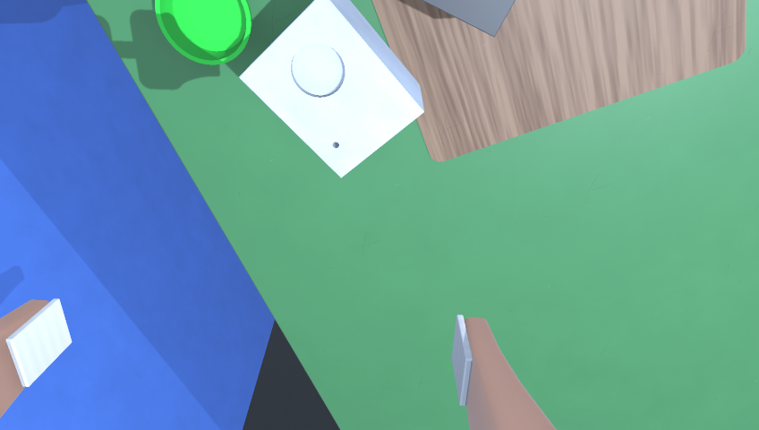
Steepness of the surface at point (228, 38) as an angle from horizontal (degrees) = 0
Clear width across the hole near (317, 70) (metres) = 0.03
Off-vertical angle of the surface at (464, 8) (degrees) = 90
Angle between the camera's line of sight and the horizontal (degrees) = 58
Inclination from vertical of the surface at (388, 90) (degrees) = 90
